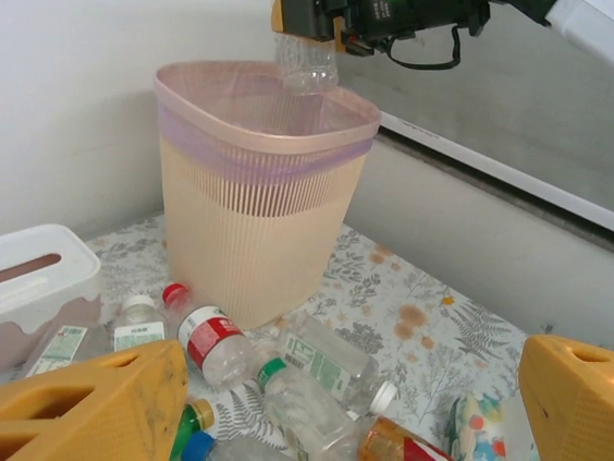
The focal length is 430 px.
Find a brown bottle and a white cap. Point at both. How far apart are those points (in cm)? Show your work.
Brown bottle: pixel (390, 441), depth ≈ 43.9 cm
White cap: pixel (388, 390), depth ≈ 49.6 cm
Gap in the image plane ≈ 2.8 cm
Depth gap = 49.6 - 43.9 = 5.7 cm
Total distance = √(gap in the image plane² + depth gap²) = √(2.8² + 5.7²) = 6.4 cm
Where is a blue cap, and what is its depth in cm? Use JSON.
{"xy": [199, 445], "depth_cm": 40.7}
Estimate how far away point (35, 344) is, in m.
0.471
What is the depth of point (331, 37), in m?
0.414
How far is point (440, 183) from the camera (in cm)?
88.2
